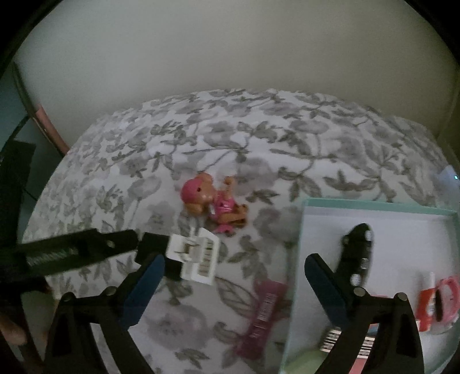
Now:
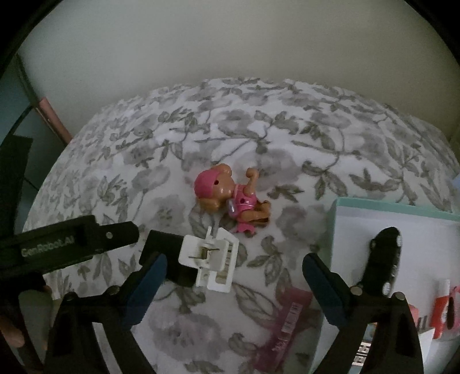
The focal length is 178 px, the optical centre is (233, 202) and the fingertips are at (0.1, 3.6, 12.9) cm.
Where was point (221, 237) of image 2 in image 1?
[202, 236]
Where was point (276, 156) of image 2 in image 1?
[254, 164]
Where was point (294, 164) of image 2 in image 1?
[270, 170]
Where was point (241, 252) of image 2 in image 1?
[222, 250]
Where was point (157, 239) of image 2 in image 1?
[151, 241]
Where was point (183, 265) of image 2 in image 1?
[170, 259]
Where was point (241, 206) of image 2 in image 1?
[220, 209]
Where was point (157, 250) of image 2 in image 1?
[152, 250]
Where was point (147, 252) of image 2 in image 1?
[144, 253]
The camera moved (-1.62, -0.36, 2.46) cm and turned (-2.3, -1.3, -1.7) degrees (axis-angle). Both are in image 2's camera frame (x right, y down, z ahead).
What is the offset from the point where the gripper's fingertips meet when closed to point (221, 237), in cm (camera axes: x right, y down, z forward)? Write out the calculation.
In image 1: (202, 236)
Lens distortion: small
Without the rotation = (202, 236) rotated by (2.3, 1.3, 1.7) degrees = (205, 228)
Shift in x = 205 − 221 = -16 px
Pixels from centre = 205 − 233 = -28 px
Depth = (focal length × move right − pixels from centre × move ahead) / shift = (178 × (-1.62) − (-28) × 2.46) / (-16) = (-288.36 − (-68.88)) / (-16) = -219.48 / (-16) = 13.7 cm
Right of the camera = (x − centre x) × depth / focal length = (221 − 233) × 13.7 / 178 = -0.9 cm
Down from the camera = (y − centre y) × depth / focal length = (237 − 202) × 13.7 / 178 = 2.7 cm
Offset = (right, down, depth) − fingertips = (-0.9, 2.7, 13.7) − (0.1, 3.6, 12.9) = (-1.0, -0.9, 0.8) cm
Between the fingers? maybe
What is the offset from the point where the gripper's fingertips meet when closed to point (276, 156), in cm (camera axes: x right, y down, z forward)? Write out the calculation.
In image 1: (254, 164)
Lens distortion: too large to triangulate
Depth by eye ≈ 19.6 cm
Right of the camera ≈ 5.0 cm
Down from the camera ≈ -5.4 cm
Offset = (right, down, depth) − fingertips = (5.0, -5.4, 19.6) − (0.1, 3.6, 12.9) = (4.9, -9.0, 6.7) cm
Between the fingers? no
